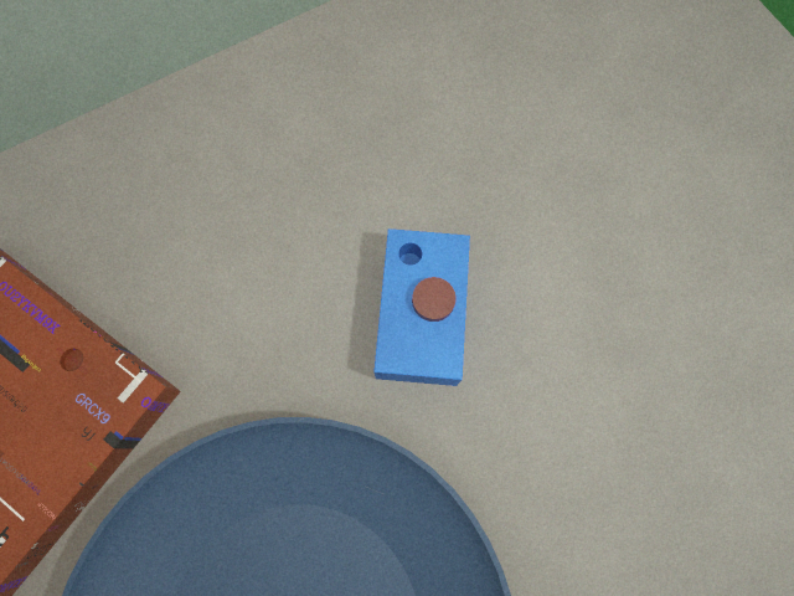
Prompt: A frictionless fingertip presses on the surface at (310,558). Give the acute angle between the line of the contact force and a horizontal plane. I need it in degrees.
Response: around 90°

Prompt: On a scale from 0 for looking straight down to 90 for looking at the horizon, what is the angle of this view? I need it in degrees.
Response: around 16°

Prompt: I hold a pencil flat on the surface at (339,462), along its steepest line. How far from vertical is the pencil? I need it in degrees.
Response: around 62°

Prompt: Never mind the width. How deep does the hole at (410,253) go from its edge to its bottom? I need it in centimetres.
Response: around 2 cm

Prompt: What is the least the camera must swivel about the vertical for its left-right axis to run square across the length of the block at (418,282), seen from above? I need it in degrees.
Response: around 4°

